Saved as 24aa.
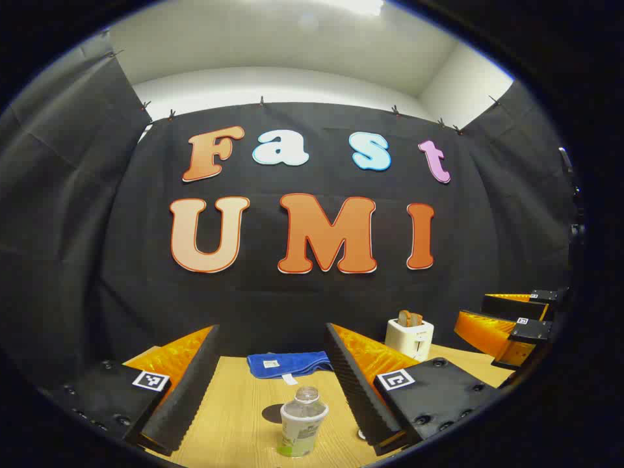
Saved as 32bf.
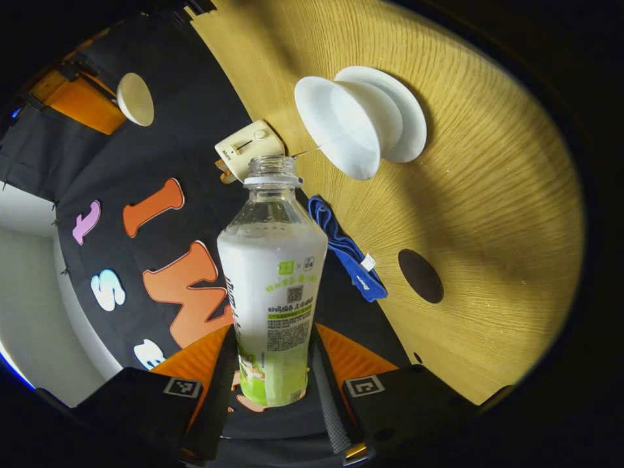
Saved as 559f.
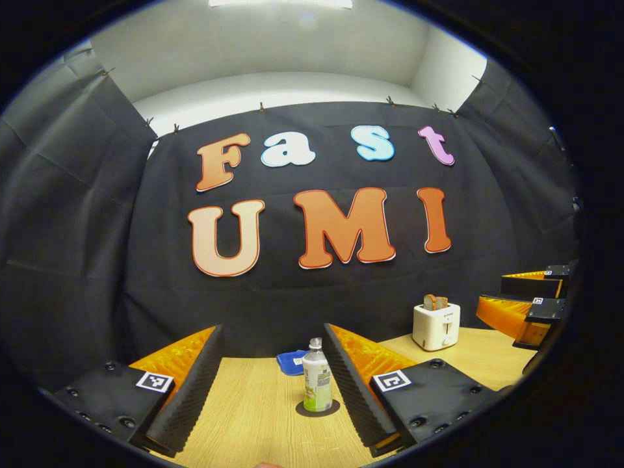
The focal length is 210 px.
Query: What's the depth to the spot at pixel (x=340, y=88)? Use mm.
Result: 1131 mm from the camera.
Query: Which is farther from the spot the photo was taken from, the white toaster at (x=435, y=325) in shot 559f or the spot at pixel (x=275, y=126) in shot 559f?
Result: The spot at pixel (x=275, y=126) in shot 559f sits farther back.
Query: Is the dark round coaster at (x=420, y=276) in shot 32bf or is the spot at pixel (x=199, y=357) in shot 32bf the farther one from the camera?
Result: the dark round coaster at (x=420, y=276) in shot 32bf
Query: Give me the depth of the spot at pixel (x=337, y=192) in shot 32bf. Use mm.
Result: The depth is 348 mm.
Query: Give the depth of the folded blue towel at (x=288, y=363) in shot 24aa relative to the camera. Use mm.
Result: About 507 mm.
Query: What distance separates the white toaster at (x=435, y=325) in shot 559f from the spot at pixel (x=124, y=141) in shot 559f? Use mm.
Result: 1513 mm
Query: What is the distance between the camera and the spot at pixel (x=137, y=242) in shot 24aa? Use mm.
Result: Its depth is about 540 mm.
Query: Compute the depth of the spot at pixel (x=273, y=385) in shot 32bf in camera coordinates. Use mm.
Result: About 99 mm from the camera.
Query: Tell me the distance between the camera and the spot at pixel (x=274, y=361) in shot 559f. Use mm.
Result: Around 544 mm.
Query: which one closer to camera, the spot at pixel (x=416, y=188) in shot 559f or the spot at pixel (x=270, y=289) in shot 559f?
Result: That's the spot at pixel (x=270, y=289) in shot 559f.
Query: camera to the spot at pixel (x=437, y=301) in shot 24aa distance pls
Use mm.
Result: About 674 mm from the camera.
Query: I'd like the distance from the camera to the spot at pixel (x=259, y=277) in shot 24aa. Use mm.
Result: I'd say 591 mm.
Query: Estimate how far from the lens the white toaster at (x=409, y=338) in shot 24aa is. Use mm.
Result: 485 mm.
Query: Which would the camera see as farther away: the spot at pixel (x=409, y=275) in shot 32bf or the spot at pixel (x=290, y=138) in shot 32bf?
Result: Looks like the spot at pixel (x=290, y=138) in shot 32bf.
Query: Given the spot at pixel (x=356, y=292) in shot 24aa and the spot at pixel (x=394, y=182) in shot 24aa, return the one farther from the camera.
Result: The spot at pixel (x=394, y=182) in shot 24aa, it's more distant.
